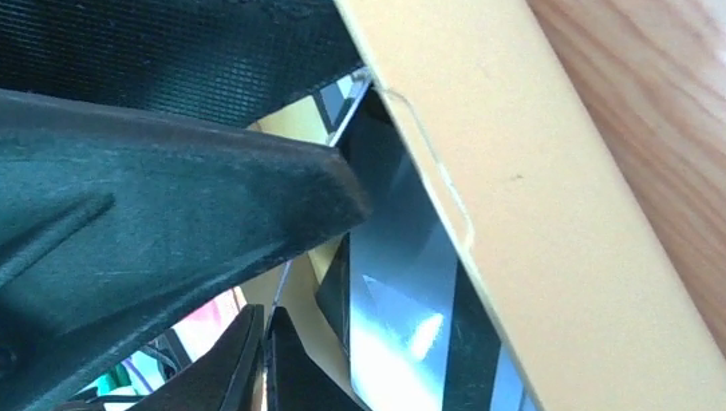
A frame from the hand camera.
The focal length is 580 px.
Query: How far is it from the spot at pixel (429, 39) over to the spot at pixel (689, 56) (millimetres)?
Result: about 41mm
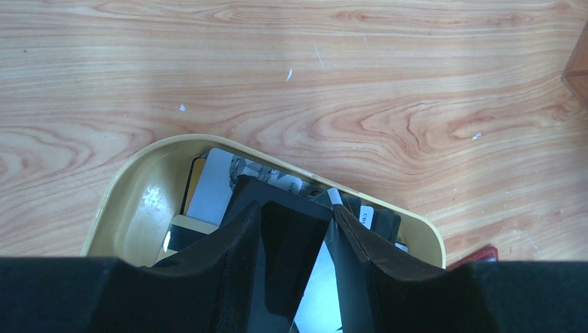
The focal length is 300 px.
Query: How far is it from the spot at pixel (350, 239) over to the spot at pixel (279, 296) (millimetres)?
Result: about 62mm
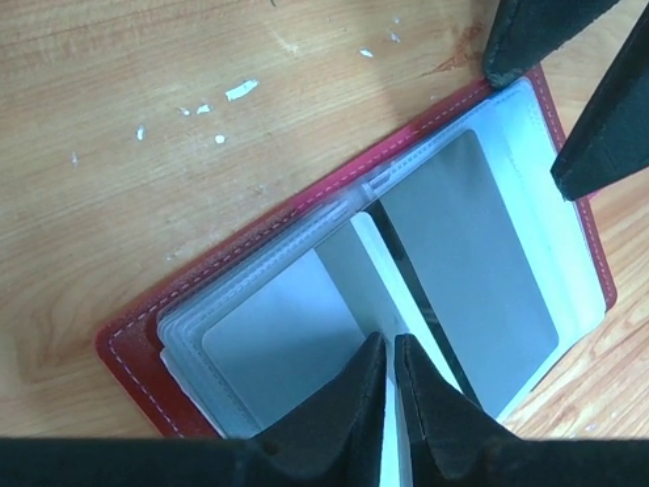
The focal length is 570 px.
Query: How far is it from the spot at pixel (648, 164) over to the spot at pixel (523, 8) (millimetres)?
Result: about 55mm
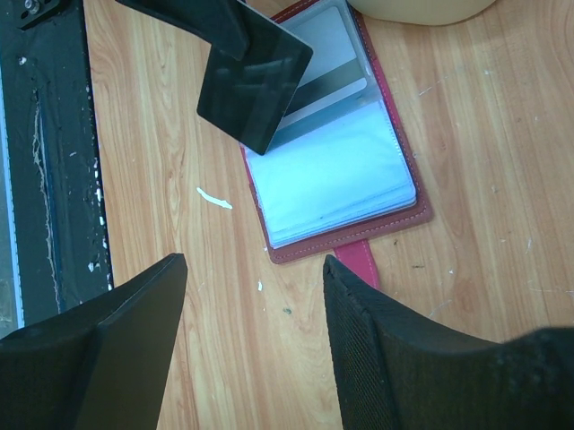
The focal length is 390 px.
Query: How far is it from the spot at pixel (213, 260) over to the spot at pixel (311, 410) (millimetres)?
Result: about 120mm
